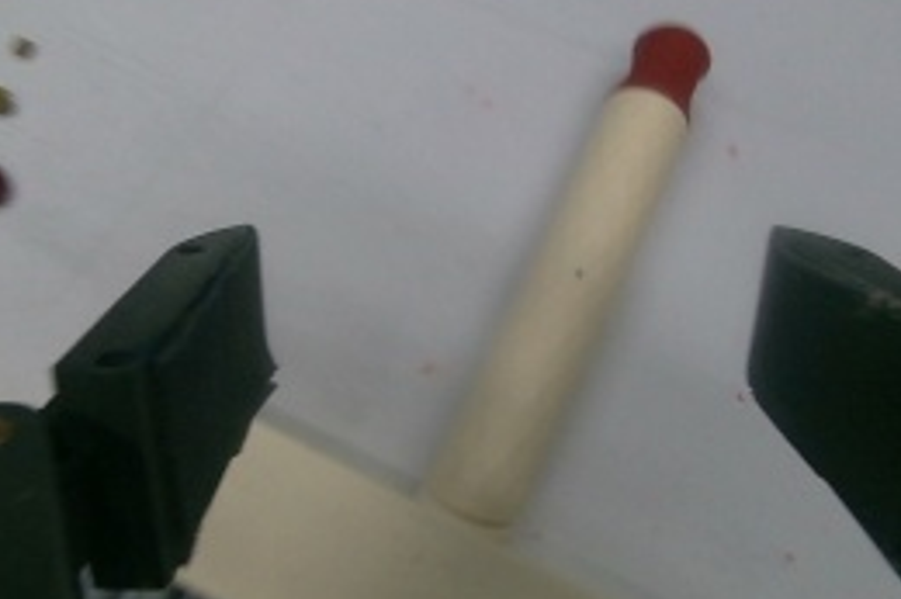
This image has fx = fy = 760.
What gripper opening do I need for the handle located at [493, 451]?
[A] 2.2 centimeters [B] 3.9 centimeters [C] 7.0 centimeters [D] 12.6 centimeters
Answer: [A] 2.2 centimeters
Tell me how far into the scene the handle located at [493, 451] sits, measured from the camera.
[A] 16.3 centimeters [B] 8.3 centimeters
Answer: [A] 16.3 centimeters
